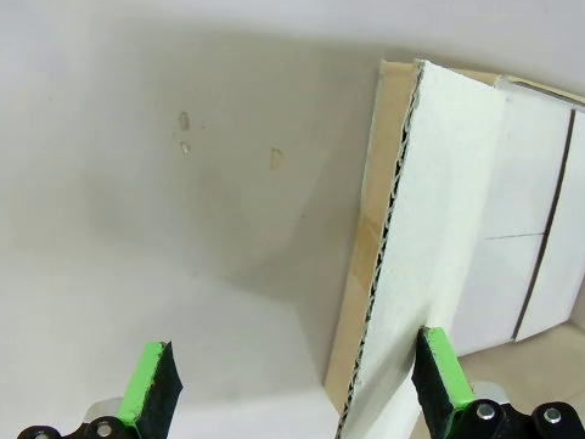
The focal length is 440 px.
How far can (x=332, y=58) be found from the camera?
0.244 meters

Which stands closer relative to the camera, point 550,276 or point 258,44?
point 258,44

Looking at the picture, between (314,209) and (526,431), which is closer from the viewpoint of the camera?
(526,431)

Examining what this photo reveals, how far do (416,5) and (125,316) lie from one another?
26.8 centimetres

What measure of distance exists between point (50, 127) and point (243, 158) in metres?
0.108

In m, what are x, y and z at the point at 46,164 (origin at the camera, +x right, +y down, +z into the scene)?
(-0.128, -0.029, 0.204)

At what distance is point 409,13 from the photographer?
9.91 inches

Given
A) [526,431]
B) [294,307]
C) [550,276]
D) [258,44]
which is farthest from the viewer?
[550,276]

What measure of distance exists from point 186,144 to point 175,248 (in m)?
0.062

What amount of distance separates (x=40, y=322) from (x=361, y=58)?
0.252m

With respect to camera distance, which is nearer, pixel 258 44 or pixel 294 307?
pixel 258 44

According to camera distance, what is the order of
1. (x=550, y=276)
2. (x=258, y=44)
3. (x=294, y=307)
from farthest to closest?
(x=550, y=276) → (x=294, y=307) → (x=258, y=44)

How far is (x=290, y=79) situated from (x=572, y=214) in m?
0.325

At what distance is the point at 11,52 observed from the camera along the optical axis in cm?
17.8

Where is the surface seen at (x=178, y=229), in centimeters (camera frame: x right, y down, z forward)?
(-6.5, 0.5, 24.5)

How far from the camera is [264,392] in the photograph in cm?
31.4

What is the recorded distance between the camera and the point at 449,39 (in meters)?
0.269

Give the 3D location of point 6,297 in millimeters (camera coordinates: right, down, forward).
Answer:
(-167, 45, 217)

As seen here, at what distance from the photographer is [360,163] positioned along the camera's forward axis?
27.5 cm

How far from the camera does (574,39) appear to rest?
1.032ft

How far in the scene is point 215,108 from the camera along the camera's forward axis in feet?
0.754

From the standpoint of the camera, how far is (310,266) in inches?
11.36

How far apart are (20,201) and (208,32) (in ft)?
0.444
